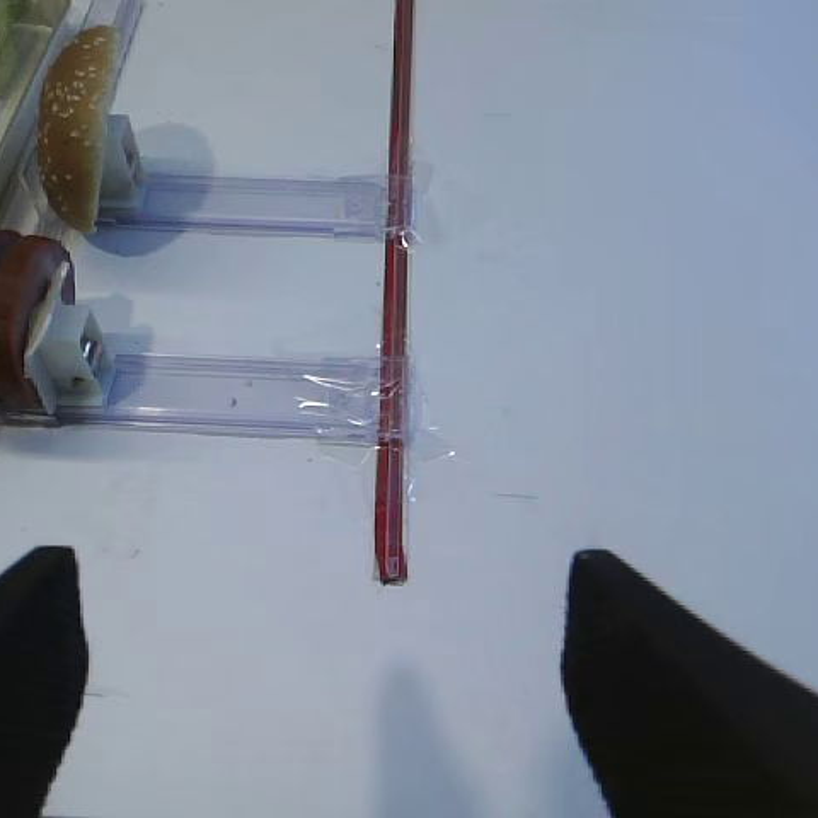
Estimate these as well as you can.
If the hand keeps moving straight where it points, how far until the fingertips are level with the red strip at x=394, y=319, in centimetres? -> Approx. 25.4 centimetres
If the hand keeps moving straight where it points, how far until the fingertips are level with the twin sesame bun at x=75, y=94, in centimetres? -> Approx. 25.1 centimetres
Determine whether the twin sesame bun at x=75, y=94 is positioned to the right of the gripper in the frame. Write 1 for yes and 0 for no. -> 0
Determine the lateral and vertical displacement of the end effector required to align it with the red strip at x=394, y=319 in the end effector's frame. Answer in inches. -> Right by 1.3 inches, down by 1.4 inches
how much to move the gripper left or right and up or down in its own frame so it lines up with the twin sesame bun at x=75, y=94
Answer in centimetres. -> Left by 9.7 centimetres, up by 5.9 centimetres
